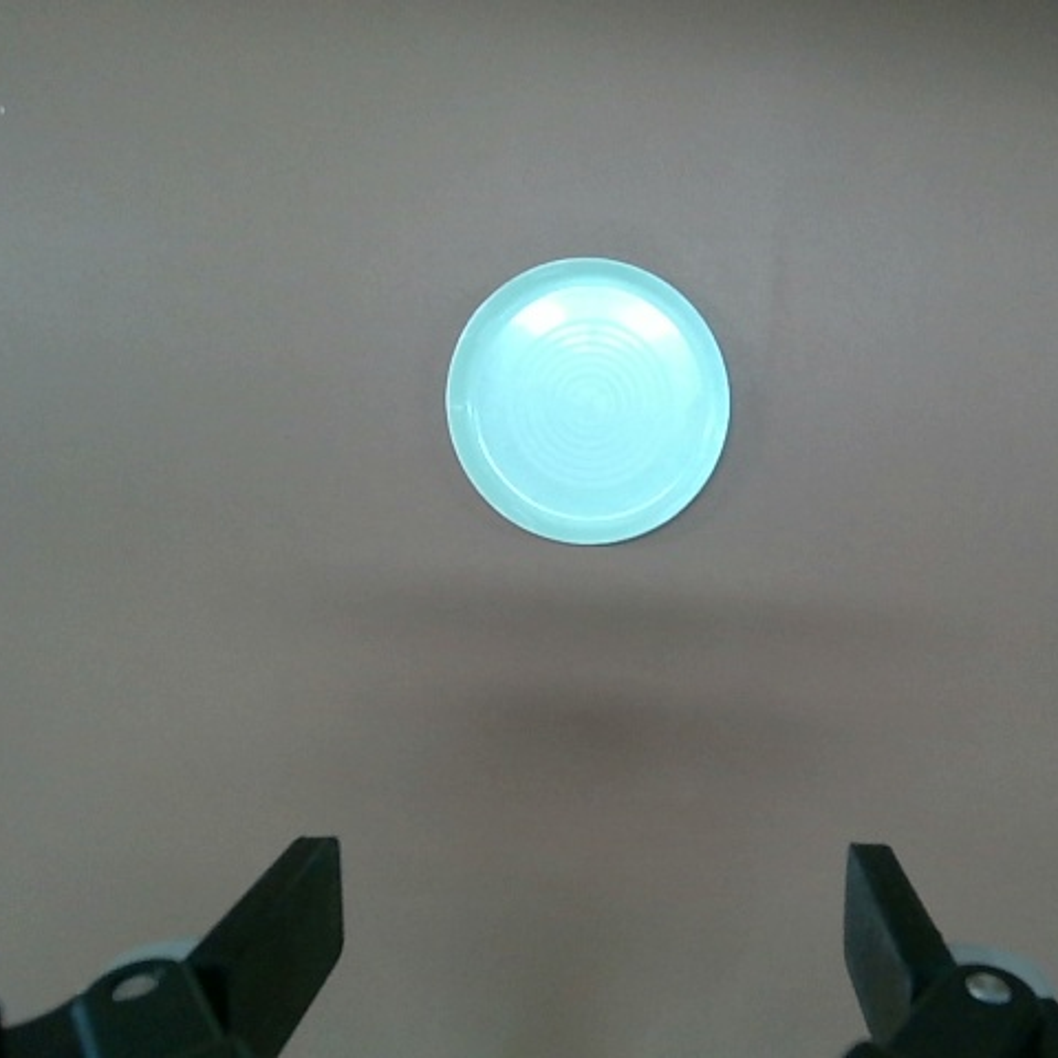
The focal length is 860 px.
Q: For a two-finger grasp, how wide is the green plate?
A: 7.4 inches
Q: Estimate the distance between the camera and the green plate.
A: 22.6 inches
